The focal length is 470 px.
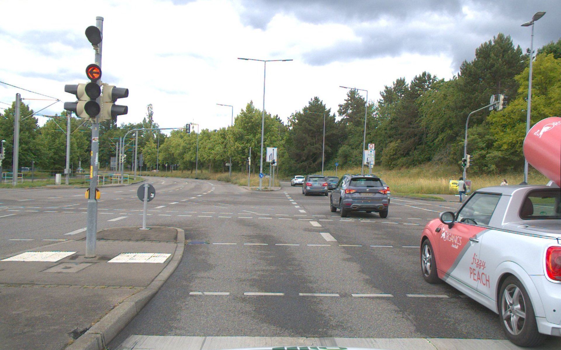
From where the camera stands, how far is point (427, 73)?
70940 mm

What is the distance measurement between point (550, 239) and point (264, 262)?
483 cm

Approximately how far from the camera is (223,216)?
54.3 ft

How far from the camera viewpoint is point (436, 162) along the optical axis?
6471 centimetres

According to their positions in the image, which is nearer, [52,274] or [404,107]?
[52,274]

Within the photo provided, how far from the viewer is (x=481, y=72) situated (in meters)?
53.3

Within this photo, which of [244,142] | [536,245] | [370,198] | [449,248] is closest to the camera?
[536,245]

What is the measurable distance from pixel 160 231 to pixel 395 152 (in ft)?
211

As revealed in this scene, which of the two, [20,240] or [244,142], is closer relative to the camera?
[20,240]

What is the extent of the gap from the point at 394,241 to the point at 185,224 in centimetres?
594

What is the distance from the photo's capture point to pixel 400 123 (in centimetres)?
7137

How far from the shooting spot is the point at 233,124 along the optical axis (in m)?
72.1

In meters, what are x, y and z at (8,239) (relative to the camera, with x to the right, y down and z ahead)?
(-6.02, 1.39, 10.28)

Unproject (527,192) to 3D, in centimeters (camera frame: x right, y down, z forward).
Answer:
(246, 20, 478)

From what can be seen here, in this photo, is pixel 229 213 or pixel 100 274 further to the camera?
pixel 229 213

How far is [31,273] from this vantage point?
21.9 feet

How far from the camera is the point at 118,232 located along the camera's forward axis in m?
10.6

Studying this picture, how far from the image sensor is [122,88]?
25.7 ft

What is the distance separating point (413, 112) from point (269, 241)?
63707mm

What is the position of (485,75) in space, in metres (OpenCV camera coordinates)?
(22.40, -10.31, 52.77)

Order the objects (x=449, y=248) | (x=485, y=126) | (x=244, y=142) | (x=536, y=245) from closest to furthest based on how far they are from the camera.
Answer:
(x=536, y=245) → (x=449, y=248) → (x=485, y=126) → (x=244, y=142)

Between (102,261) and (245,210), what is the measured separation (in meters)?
11.8

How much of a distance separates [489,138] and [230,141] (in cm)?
3596
